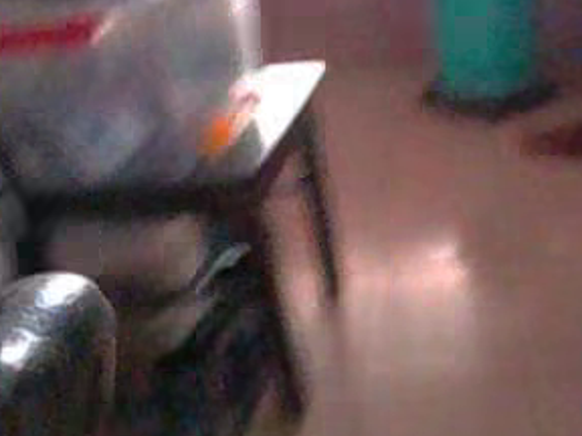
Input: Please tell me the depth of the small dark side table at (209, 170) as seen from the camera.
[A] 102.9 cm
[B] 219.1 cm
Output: [A] 102.9 cm
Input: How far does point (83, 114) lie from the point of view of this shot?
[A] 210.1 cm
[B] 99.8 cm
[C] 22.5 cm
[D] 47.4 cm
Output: [B] 99.8 cm
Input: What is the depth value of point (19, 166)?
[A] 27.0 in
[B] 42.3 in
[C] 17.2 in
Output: [B] 42.3 in
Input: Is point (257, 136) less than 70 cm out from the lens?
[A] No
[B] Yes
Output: [A] No
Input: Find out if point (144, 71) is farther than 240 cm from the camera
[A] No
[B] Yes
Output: [A] No
